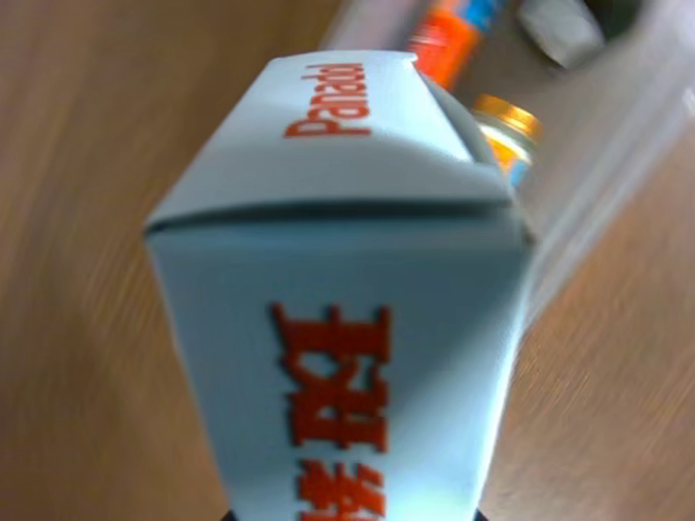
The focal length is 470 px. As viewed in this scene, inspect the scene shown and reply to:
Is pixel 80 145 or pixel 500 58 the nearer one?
pixel 500 58

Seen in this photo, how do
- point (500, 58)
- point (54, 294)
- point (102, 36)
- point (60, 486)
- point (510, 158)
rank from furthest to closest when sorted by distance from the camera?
point (60, 486), point (54, 294), point (102, 36), point (500, 58), point (510, 158)

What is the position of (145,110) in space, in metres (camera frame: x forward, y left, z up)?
(0.317, 0.135, 0.100)

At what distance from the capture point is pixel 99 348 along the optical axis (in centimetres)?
34.7

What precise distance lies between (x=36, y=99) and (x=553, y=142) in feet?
1.132

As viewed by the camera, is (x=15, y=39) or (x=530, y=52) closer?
(x=530, y=52)

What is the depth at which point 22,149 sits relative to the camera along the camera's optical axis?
33.5 centimetres

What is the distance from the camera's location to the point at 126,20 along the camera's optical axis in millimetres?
311

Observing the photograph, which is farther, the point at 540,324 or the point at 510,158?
the point at 540,324

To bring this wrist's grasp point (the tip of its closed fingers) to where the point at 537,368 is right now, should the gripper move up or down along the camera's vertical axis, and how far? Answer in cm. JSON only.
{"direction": "down", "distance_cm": 3.6}

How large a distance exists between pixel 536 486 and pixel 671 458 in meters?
0.086

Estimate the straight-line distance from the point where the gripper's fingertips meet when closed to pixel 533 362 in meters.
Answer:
0.237

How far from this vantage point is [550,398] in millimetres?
300

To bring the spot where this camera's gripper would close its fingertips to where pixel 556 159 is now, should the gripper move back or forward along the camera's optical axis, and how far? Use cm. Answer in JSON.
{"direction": "forward", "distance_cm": 18.5}

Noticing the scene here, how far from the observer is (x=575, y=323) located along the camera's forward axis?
291 millimetres

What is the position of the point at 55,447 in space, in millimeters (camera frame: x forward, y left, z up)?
(365, 225, -145)

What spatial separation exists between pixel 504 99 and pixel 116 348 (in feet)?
1.032

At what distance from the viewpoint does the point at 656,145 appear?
0.271m

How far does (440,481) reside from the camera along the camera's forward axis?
2.28 inches

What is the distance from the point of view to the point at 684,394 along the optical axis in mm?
286

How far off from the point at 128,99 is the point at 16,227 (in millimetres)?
128

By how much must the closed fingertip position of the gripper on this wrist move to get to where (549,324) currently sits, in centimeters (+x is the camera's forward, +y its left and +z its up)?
(19.9, -12.7, -0.7)

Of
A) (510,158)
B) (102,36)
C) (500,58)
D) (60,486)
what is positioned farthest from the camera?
(60,486)

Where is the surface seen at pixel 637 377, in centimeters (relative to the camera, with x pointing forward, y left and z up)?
(28.9, -18.3, -7.4)

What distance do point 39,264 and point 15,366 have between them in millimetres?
85

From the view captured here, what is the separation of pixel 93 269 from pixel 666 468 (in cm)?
41.0

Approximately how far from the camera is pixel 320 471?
0.189ft
